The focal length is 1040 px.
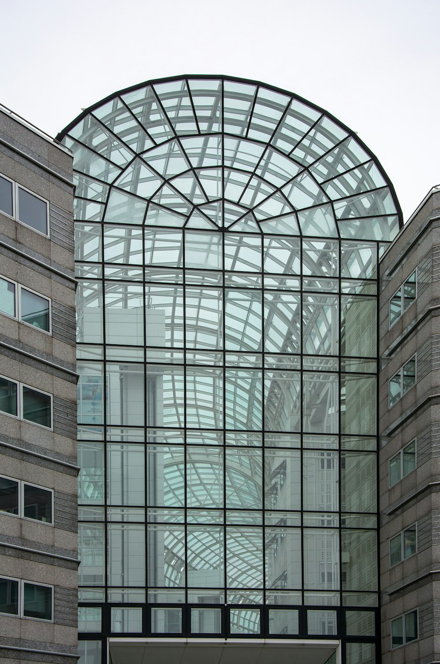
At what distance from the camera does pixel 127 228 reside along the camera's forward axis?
46.4 meters

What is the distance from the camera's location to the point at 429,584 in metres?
37.7

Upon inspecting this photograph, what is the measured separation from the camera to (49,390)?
35125 millimetres

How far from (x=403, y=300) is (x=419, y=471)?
7.60 m

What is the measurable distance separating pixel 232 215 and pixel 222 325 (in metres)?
5.29

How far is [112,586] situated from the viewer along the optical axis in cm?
4331

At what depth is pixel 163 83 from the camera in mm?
47625

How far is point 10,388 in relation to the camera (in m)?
33.7

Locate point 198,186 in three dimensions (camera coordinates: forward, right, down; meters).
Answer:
(47.66, -0.98, -6.66)

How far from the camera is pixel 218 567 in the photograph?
43906mm

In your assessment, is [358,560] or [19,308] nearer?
[19,308]

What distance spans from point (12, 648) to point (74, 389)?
29.4ft

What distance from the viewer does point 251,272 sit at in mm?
46812

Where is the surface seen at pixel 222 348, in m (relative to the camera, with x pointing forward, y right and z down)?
(46.22, 0.11, 0.71)

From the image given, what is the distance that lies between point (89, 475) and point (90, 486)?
466 mm

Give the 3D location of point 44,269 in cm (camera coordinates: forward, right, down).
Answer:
(3600, -608, -217)

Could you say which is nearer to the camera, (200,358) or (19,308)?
(19,308)

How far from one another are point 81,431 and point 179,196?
11.5 metres

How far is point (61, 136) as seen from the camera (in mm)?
46562

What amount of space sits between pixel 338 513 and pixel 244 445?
16.4 feet

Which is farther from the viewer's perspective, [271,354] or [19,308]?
[271,354]
